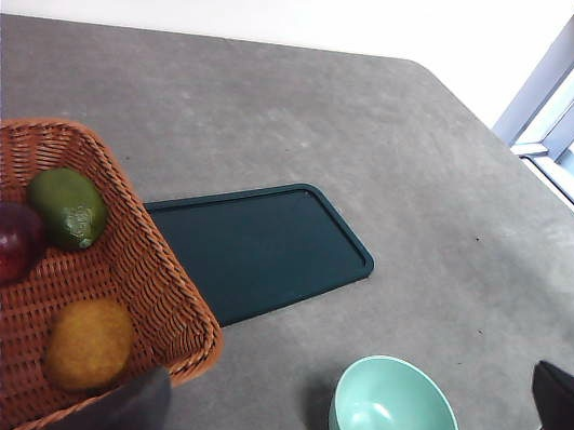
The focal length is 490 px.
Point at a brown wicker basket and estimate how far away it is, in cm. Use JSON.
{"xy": [131, 265], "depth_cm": 43.5}
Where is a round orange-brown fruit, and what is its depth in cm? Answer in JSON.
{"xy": [92, 335], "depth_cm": 35.4}
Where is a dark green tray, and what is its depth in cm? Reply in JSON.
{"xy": [261, 251], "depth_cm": 55.8}
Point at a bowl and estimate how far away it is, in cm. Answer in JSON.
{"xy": [392, 421], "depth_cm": 47.5}
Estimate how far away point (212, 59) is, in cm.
79.9
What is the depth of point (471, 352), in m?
0.608
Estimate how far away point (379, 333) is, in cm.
56.1
